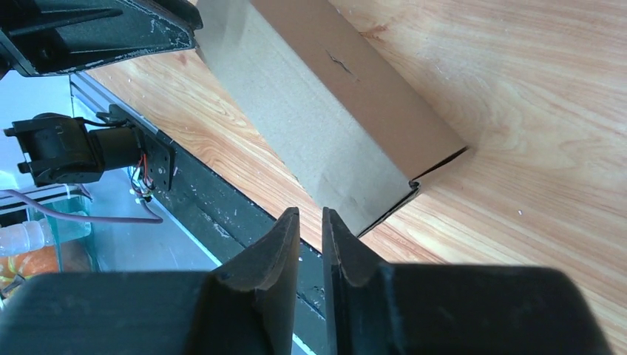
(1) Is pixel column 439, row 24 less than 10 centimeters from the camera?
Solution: Nope.
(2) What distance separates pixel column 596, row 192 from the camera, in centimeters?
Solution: 17.3
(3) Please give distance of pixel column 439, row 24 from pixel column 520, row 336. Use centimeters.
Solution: 21.6
